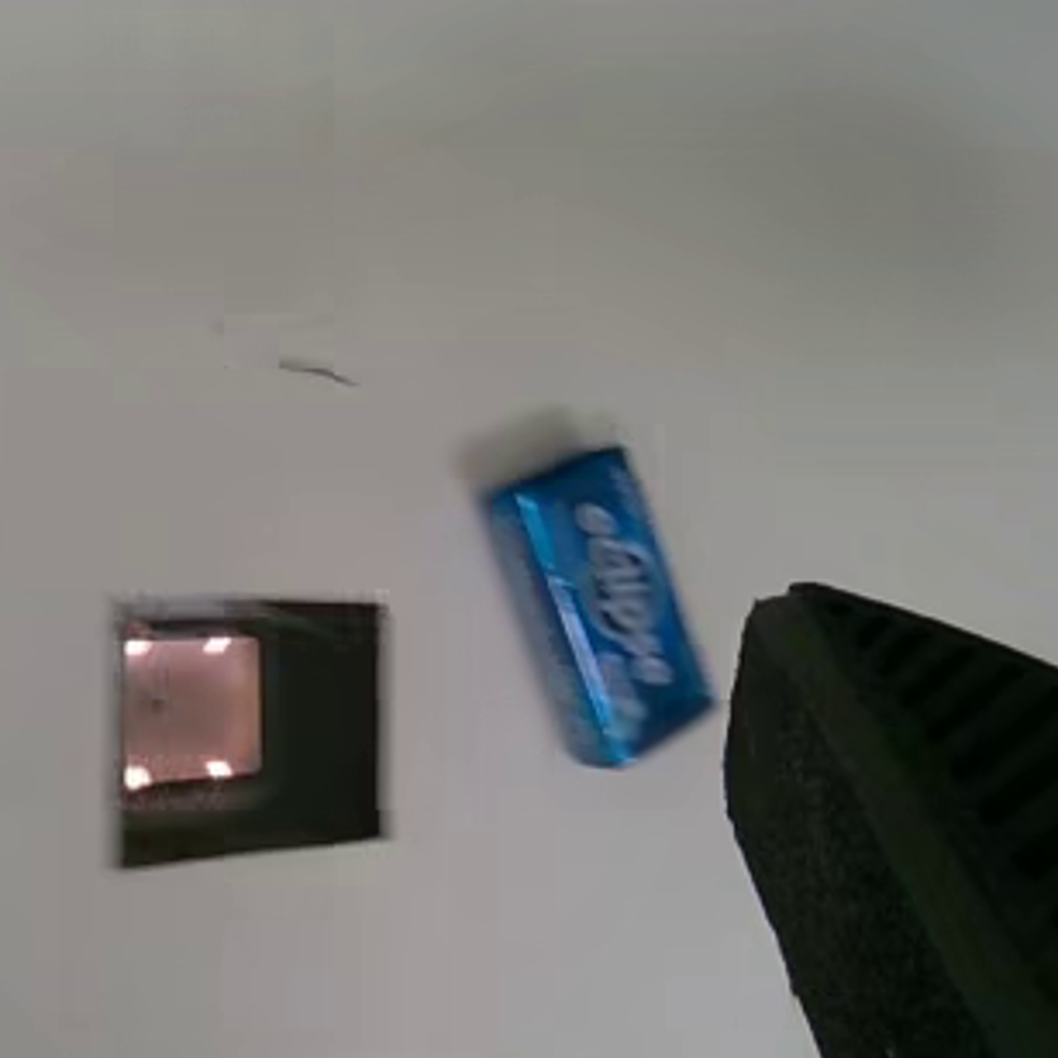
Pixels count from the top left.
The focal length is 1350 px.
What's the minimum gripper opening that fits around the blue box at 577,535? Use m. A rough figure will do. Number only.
0.04

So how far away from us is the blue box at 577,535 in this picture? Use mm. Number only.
334

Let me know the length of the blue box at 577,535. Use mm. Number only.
75

